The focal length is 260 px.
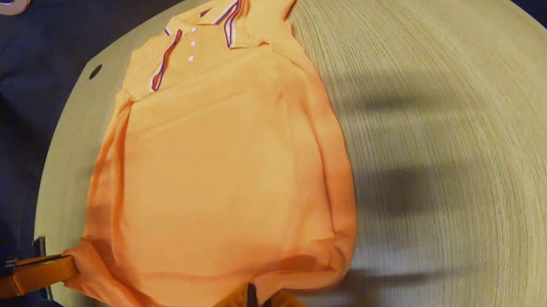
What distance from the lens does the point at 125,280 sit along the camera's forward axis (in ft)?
0.644

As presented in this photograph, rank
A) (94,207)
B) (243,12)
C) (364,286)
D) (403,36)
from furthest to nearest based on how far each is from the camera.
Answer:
1. (243,12)
2. (94,207)
3. (403,36)
4. (364,286)

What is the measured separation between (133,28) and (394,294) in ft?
2.686

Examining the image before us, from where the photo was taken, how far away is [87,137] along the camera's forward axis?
1.152 ft

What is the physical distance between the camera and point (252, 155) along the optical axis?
0.217 metres

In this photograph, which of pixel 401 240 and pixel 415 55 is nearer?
pixel 401 240

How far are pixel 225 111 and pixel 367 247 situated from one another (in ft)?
0.631

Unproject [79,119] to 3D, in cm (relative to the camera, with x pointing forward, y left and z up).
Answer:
(40.6, 39.5, 9.6)

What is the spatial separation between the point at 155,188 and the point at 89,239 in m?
0.138

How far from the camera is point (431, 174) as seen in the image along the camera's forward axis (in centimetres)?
16.0

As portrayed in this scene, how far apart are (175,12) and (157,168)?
473mm

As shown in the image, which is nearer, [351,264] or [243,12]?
[351,264]

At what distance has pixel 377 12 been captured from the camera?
0.251 meters

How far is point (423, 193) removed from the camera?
0.513ft

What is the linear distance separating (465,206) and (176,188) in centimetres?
24.8

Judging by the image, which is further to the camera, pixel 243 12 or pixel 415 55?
pixel 243 12

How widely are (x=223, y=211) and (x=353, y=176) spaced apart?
0.110 m

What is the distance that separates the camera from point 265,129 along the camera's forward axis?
0.735ft

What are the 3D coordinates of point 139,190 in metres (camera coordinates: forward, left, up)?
(0.241, 0.143, -0.042)

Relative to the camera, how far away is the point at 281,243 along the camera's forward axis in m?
0.175

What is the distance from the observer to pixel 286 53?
256mm

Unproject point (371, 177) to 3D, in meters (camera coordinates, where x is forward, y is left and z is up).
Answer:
(0.175, -0.073, -0.019)

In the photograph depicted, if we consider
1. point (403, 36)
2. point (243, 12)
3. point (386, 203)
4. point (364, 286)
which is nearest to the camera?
point (364, 286)
